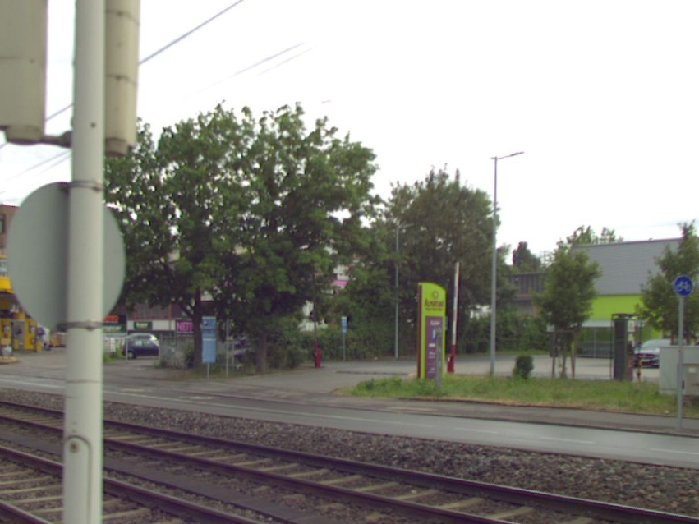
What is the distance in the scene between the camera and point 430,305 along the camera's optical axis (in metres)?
30.1

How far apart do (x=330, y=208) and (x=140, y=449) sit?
80.0 ft

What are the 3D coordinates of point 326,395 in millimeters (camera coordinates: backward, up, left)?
(-26812, -4262, 797)

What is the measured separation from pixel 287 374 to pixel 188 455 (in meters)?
25.1

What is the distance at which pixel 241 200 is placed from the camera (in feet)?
112

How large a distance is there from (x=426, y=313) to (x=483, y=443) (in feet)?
54.5

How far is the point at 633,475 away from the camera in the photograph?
30.0ft

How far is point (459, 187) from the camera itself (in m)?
56.9

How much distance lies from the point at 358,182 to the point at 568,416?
2183cm

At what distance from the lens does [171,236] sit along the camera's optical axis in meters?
40.0

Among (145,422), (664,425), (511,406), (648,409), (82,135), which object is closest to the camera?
(82,135)

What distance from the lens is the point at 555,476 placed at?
9.51 m

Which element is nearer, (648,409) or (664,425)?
(664,425)

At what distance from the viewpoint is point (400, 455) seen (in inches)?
441

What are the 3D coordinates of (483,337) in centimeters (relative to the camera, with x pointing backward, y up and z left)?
(-6404, -573, -1013)

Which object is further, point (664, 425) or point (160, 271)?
point (160, 271)

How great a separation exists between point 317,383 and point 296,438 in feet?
60.4

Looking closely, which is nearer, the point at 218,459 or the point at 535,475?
the point at 535,475

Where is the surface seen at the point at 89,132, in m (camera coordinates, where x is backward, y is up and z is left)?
(-3.11, 0.48, 1.00)

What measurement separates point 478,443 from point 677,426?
6313mm

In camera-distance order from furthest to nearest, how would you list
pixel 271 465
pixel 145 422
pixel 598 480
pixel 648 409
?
pixel 648 409 → pixel 145 422 → pixel 271 465 → pixel 598 480

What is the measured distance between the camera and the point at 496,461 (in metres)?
10.3

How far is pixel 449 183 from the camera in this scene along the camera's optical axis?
61.3 m
